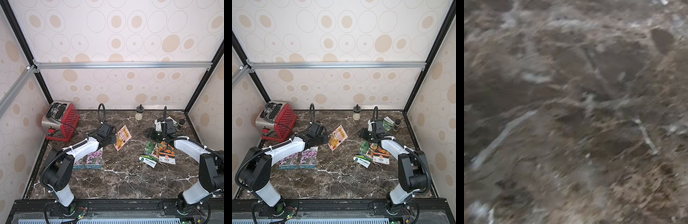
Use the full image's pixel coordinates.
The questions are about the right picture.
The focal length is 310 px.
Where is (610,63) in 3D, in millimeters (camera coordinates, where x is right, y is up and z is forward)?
(22, 28, 202)

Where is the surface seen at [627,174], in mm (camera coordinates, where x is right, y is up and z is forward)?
(30, -35, 186)

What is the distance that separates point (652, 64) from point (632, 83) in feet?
0.06

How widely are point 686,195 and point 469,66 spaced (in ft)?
0.46

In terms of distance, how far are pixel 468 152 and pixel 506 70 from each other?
0.05 meters

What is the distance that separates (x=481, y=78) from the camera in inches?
7.90

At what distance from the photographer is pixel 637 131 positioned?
19.2 cm

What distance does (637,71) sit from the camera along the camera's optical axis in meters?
0.20

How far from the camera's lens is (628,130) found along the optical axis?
19.2 cm

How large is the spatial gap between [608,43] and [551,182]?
0.282ft

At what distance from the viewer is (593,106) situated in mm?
196

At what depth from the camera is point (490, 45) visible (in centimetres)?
20.5

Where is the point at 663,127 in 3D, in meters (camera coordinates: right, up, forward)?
(0.054, -0.009, 0.192)

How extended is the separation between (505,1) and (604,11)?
0.06 m

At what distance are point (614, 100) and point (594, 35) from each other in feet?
0.13

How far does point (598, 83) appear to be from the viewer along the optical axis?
19.9cm

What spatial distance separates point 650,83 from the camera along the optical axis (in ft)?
0.65

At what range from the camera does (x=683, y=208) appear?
18.0 centimetres
